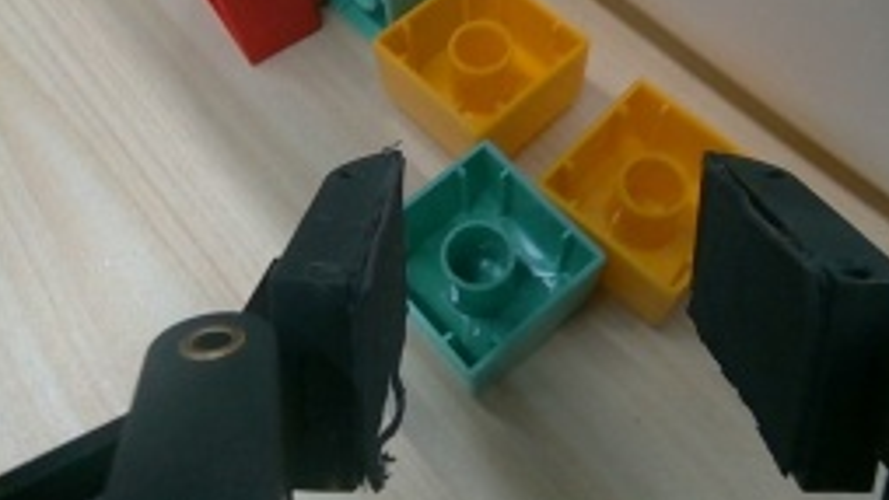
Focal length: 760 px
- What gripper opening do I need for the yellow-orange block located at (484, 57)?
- 3.5 centimeters, roughly.
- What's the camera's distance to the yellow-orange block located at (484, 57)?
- I'd estimate 15.9 centimeters.
